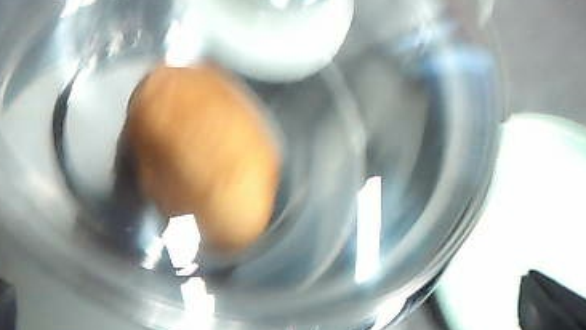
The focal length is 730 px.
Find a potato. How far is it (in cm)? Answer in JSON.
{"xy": [202, 144], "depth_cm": 31.1}
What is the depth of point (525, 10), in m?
0.59
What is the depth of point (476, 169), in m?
0.31
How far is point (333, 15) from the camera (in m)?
0.27
